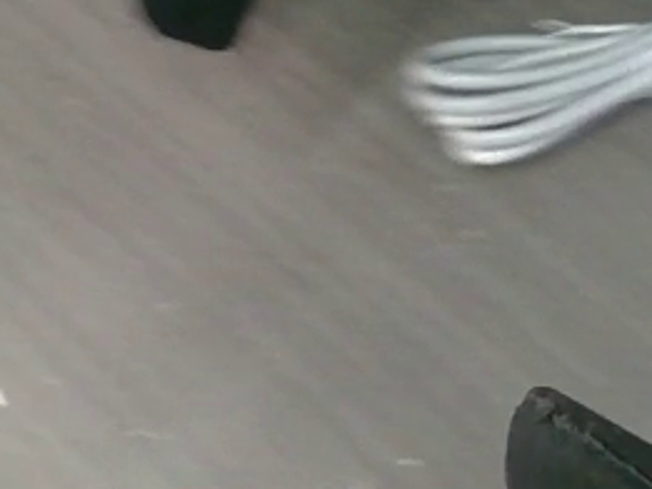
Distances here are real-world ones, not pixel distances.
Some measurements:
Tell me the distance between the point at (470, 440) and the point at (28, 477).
Estimated: 0.170 metres.
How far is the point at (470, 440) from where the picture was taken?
The point at (470, 440) sits about 0.398 metres away.
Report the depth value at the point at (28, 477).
I'd estimate 0.412 metres.
